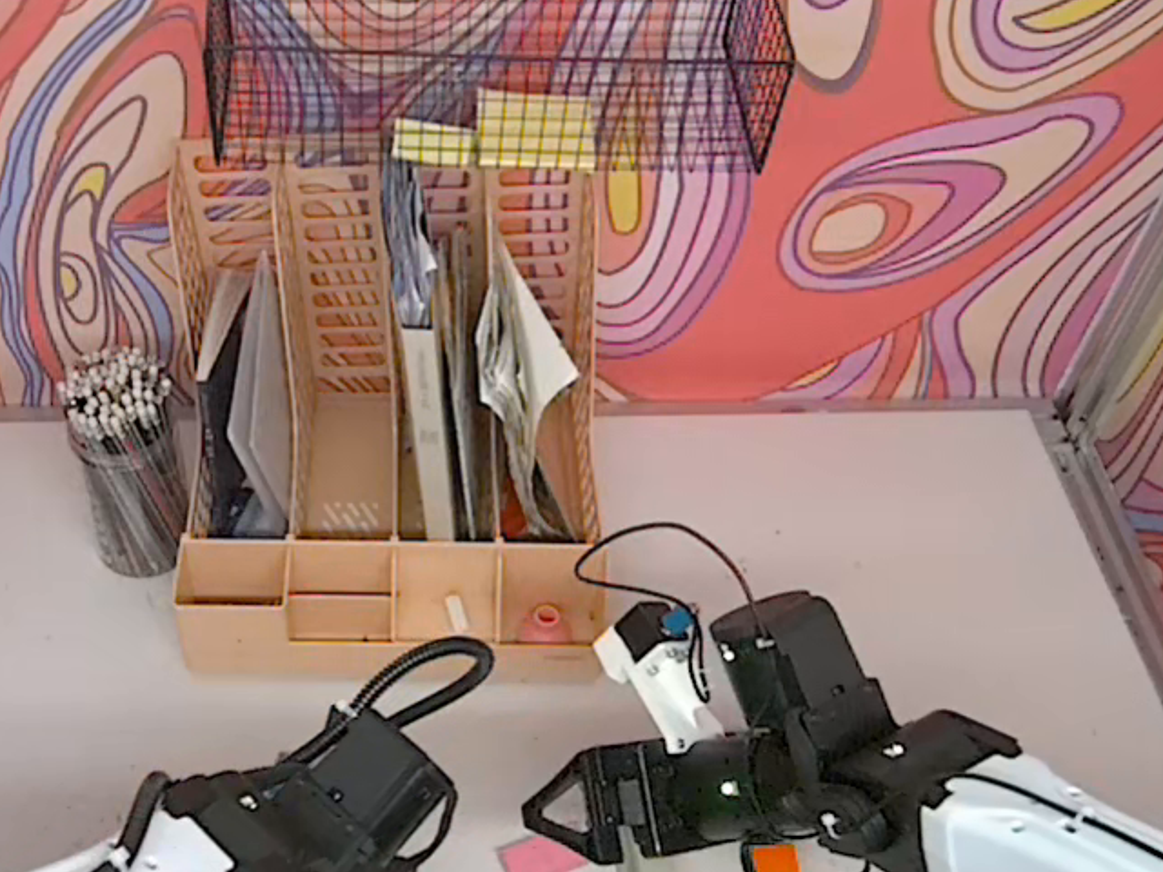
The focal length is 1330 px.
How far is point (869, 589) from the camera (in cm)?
111.8
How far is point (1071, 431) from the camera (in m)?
1.263
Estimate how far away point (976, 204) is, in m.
1.116
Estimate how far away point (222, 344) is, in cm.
102.2
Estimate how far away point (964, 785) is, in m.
0.607
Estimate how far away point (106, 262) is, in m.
1.149
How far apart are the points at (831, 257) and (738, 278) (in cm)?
7.9
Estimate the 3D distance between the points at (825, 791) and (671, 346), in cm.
64.5
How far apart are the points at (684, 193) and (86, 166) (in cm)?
49.1
